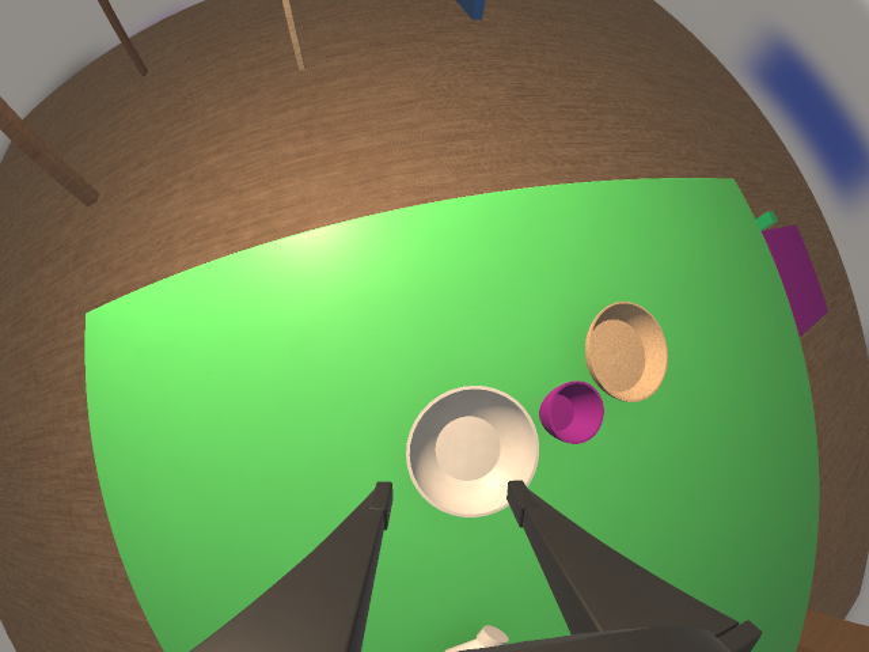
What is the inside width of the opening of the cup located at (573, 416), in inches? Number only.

2

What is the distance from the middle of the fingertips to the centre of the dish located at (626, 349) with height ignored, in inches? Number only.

9

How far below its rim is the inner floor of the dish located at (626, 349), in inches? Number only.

1

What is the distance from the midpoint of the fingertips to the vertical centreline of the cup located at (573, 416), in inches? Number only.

5

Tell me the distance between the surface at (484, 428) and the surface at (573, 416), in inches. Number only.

4

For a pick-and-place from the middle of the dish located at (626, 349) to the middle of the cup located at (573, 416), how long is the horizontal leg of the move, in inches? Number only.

4

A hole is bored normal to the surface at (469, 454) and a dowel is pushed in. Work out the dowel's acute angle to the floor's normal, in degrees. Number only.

0

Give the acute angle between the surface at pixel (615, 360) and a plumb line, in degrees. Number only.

90

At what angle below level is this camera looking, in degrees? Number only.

75

